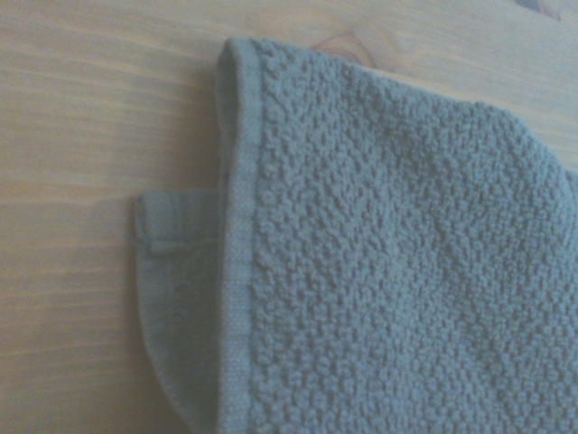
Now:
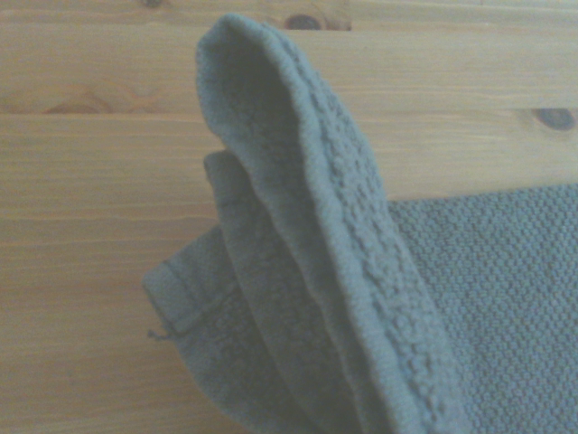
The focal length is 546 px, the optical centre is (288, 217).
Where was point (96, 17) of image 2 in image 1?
out of view
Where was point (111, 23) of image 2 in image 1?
out of view
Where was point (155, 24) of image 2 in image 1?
out of view
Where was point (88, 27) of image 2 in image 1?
out of view
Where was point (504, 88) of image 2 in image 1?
out of view
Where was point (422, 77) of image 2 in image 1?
out of view
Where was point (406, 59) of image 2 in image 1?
out of view
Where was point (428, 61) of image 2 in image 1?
out of view
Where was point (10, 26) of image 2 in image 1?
out of view
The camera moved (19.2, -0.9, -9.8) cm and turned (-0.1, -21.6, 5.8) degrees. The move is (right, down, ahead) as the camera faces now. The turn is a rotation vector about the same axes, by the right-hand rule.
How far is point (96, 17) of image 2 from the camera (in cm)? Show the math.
In image 1: out of view, so can't triangulate
Depth by eye ≈ 28.0 cm
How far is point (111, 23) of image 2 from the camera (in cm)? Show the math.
In image 1: out of view, so can't triangulate
Depth by eye ≈ 28.2 cm
